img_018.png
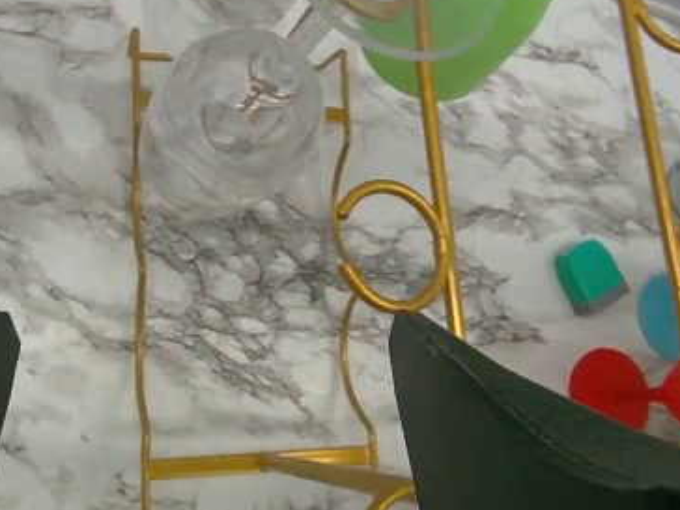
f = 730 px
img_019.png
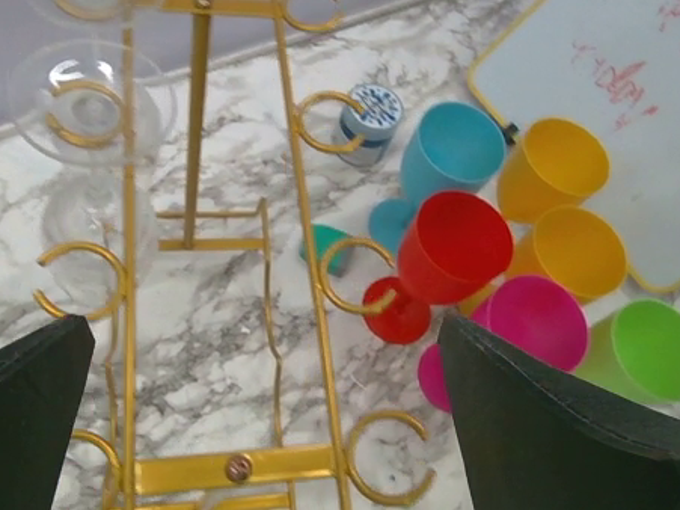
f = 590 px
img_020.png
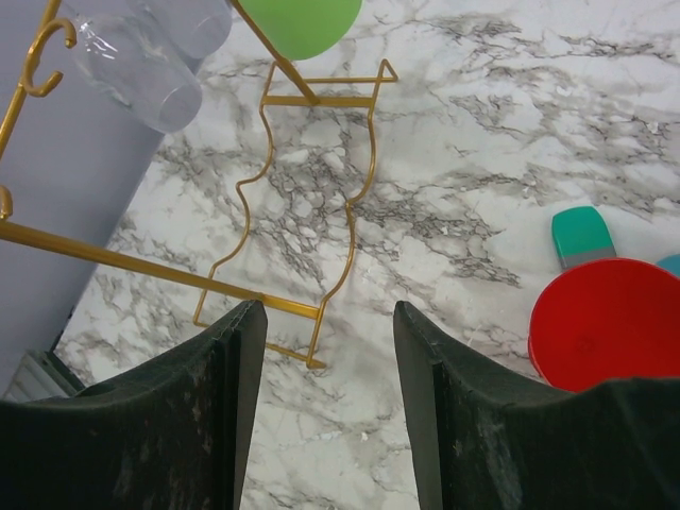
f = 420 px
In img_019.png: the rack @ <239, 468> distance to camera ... 213 mm
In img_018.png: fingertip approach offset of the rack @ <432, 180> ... 56 mm
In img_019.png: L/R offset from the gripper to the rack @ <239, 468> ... 12 mm to the left
